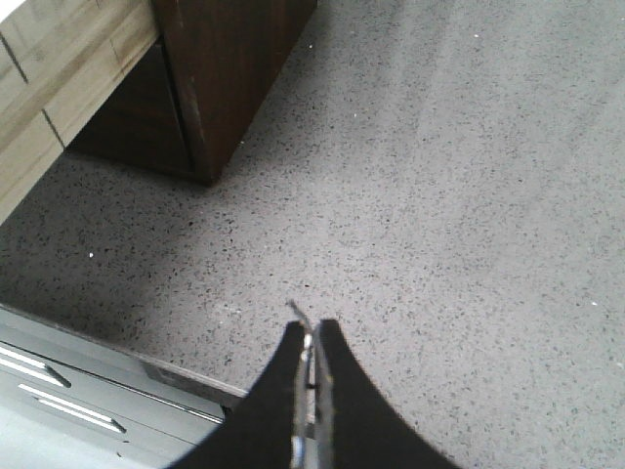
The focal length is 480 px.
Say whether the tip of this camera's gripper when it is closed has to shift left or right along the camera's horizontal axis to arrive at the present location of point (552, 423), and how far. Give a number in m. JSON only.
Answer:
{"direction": "right", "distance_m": 0.127}

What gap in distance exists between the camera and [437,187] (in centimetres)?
35.2

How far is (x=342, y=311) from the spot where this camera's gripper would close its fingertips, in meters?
0.177

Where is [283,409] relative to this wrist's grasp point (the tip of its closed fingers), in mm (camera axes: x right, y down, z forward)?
(-6, -2, -40)

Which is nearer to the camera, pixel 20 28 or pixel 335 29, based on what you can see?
pixel 20 28

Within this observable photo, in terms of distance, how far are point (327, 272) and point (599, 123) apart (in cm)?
26.9

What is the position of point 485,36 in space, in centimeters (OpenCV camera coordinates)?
(16.4, -18.1, 46.5)

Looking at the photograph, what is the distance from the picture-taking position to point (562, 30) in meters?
0.475

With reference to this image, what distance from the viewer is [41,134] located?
0.632 feet

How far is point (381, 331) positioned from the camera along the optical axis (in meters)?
0.286

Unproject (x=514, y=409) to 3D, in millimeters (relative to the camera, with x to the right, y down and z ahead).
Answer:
(108, 101, 263)

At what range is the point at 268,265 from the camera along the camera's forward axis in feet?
1.013

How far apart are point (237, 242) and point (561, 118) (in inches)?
11.27

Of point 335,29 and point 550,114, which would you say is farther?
point 335,29

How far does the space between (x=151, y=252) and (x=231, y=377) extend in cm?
9.9

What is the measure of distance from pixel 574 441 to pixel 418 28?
37.4 cm

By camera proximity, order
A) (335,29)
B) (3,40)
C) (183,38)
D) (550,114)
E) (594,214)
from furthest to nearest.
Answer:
1. (335,29)
2. (550,114)
3. (594,214)
4. (183,38)
5. (3,40)

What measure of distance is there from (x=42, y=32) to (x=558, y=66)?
0.423 meters

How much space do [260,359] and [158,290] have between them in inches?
3.05

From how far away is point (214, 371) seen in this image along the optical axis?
0.884ft

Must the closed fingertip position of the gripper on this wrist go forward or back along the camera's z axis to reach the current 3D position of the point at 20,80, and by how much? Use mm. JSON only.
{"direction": "forward", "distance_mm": 58}

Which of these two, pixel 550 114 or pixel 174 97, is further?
pixel 550 114

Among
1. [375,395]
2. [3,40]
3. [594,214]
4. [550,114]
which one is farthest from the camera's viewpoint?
[550,114]

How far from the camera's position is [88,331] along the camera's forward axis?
28.0cm

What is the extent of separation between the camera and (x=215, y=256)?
0.311 meters

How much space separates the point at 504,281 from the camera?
0.308 meters

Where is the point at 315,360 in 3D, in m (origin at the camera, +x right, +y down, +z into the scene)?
(0.000, 0.028, 0.097)
